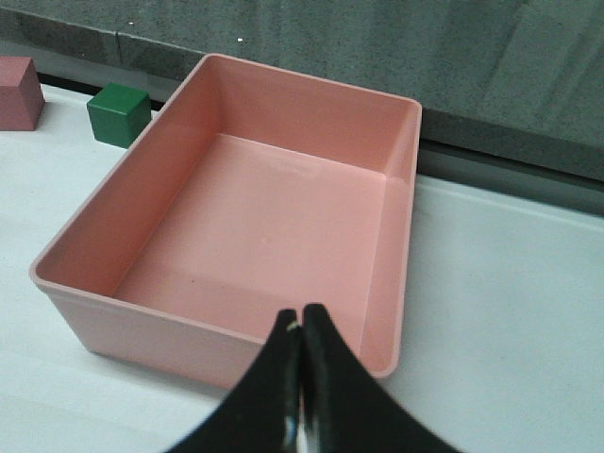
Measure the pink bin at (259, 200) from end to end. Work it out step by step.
Actual span ≈ 23.7 cm
Edges: (95, 191), (406, 263)
Apparent span = √((406 − 95)² + (263 − 191)²) = 319 px
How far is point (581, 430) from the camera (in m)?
0.364
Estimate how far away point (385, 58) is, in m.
0.557
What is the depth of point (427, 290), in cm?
44.0
